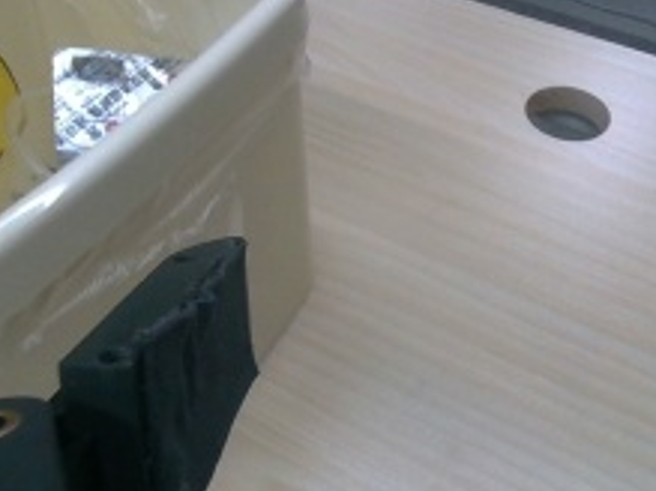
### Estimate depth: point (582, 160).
Roughly 34.1 centimetres.

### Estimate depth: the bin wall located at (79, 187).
Roughly 14.7 centimetres.

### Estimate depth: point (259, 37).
Roughly 17.9 centimetres.

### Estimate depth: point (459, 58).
Roughly 40.3 centimetres.

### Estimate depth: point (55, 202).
Roughly 14.4 centimetres.

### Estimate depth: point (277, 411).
Roughly 26.7 centimetres.

